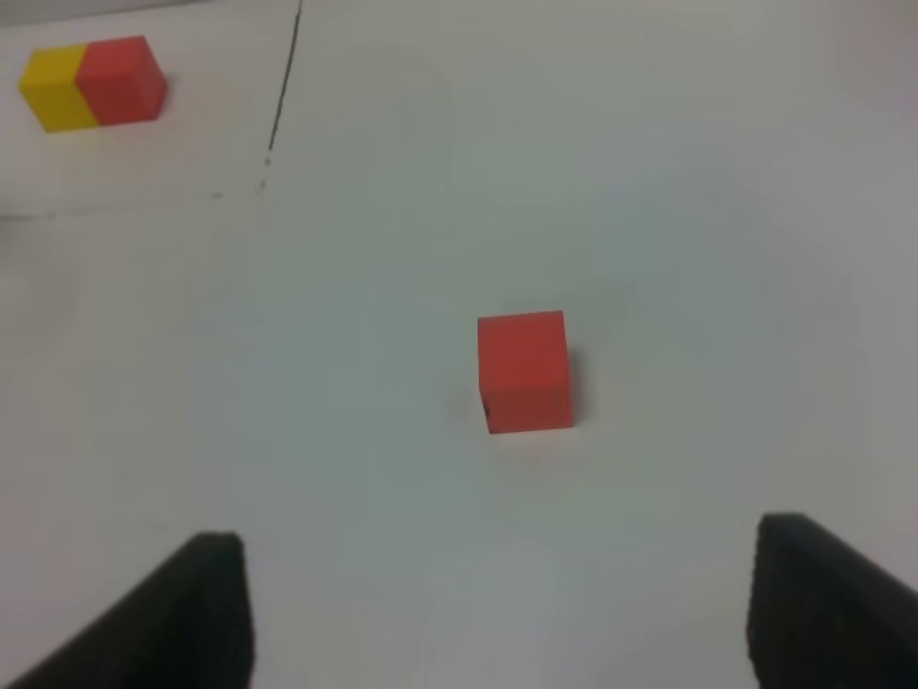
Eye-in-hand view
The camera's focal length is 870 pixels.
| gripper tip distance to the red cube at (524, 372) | 24.9 centimetres |
